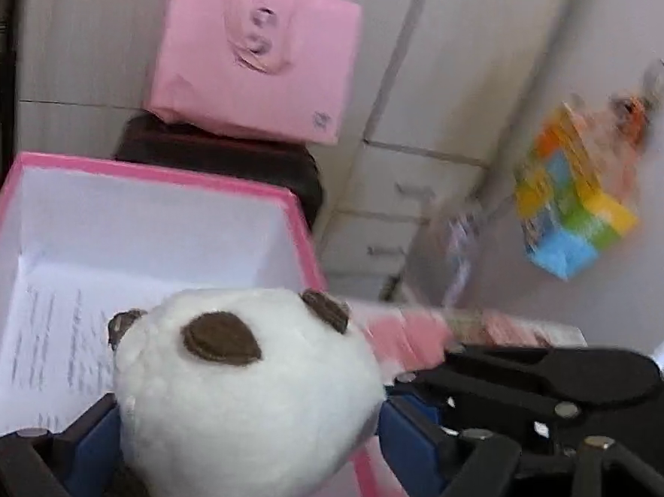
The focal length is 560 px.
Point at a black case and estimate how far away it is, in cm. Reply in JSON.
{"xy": [147, 143], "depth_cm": 86.5}
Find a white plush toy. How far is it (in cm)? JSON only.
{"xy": [247, 396], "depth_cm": 12.9}
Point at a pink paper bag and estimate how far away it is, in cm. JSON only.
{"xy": [255, 58], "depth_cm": 83.7}
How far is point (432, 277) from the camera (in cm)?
130.4
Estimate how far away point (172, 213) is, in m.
0.404
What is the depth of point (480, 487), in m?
0.079
